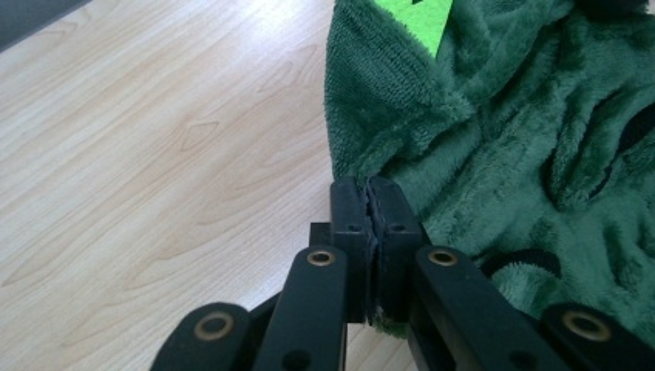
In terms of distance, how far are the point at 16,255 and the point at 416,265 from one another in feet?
0.810

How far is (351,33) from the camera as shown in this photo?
0.101 m

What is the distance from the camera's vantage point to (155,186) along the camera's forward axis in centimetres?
21.8

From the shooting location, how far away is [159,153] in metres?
0.228

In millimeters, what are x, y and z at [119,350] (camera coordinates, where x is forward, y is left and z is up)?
(178, 111, -88)

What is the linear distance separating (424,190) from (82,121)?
0.254 m

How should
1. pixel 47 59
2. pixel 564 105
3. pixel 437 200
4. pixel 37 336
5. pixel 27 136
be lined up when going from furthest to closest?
1. pixel 47 59
2. pixel 27 136
3. pixel 37 336
4. pixel 564 105
5. pixel 437 200

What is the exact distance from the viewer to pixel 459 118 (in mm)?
98

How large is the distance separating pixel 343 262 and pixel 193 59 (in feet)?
0.818

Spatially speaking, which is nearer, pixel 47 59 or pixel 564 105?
pixel 564 105

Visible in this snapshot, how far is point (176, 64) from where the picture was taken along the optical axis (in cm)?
26.1

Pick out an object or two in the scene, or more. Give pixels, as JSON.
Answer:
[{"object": "fleece", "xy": [496, 176]}]

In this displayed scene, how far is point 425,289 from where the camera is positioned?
6.4 centimetres

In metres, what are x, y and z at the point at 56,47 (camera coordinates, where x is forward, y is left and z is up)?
(0.272, 0.222, 0.113)

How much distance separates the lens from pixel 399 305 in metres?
0.077

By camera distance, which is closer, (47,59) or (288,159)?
(288,159)

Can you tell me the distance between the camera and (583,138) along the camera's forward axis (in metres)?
0.144
